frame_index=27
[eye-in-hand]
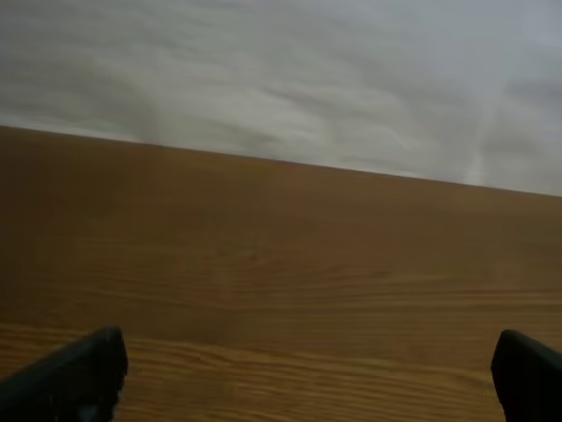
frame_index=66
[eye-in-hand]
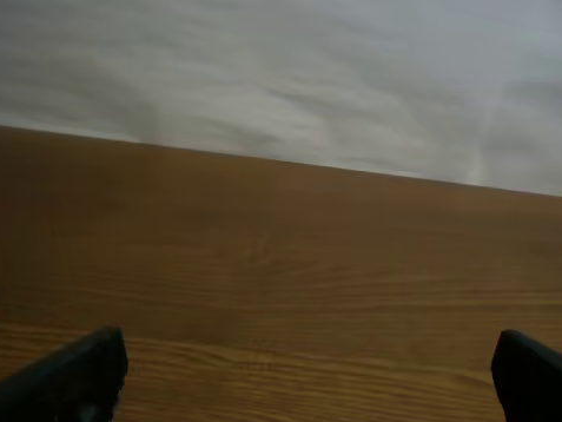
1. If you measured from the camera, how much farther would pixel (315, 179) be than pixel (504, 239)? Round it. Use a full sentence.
Relative to the camera, pixel (315, 179) is deeper than pixel (504, 239) by 11 cm.
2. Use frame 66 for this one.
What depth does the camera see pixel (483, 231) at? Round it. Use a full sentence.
Pixel (483, 231) lies at roughly 50 cm from the camera.
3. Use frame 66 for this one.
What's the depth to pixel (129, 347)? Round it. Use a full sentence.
Seen from the camera, pixel (129, 347) lies at a depth of 30 cm.
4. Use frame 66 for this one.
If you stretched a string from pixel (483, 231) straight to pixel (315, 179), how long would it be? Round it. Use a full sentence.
A straight line from pixel (483, 231) to pixel (315, 179) would be 25 cm long.
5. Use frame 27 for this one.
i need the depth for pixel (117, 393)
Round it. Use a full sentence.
From where the picture was taken, pixel (117, 393) is about 10 cm away.
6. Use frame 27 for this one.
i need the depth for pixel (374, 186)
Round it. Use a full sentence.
Measured from the camera, pixel (374, 186) is 59 cm away.
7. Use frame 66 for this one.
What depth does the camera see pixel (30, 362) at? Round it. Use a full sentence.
The camera's distance to pixel (30, 362) comes out to 29 cm.
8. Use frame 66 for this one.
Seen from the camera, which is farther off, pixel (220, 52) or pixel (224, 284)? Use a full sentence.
Between pixel (220, 52) and pixel (224, 284), the object deeper in the scene is pixel (220, 52).
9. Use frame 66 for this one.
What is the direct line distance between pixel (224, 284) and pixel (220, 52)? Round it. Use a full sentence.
A string stretched from pixel (224, 284) to pixel (220, 52) would measure 37 cm.
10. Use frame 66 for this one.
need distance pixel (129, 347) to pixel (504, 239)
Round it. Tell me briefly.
Straight-line distance, pixel (129, 347) to pixel (504, 239): 45 cm.
